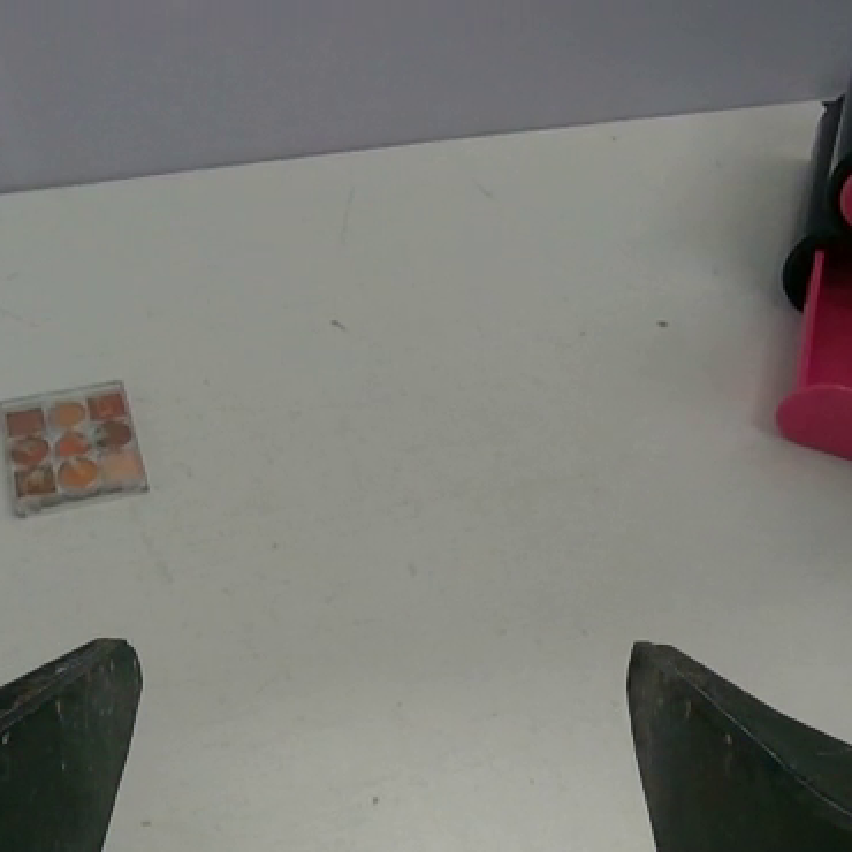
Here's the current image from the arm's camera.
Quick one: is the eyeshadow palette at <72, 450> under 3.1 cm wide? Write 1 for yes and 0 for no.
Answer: 0
